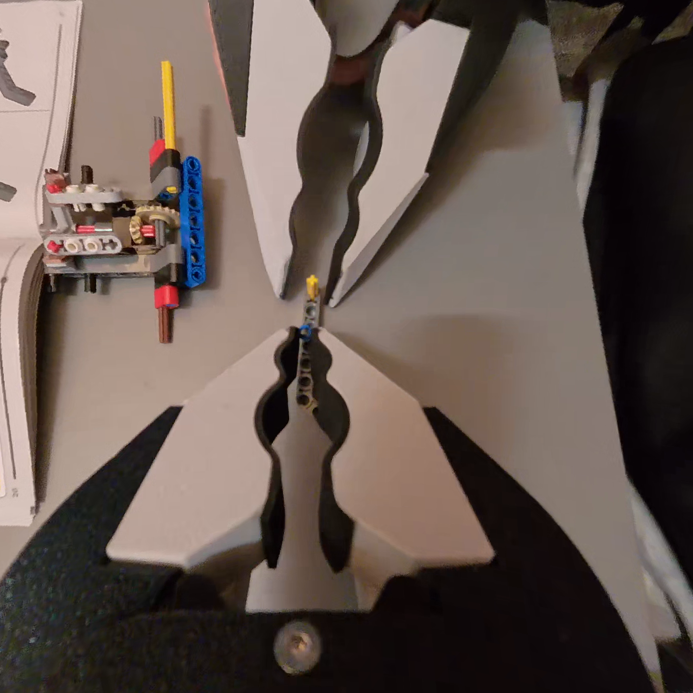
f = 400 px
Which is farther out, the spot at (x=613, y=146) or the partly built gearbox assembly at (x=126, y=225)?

the spot at (x=613, y=146)

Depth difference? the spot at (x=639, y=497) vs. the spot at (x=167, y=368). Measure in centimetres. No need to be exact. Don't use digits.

five centimetres

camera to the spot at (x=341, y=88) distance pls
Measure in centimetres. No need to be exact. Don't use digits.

twenty-one centimetres

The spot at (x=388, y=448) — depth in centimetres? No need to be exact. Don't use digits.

nine centimetres

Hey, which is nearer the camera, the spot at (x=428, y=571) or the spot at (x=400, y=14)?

the spot at (x=428, y=571)

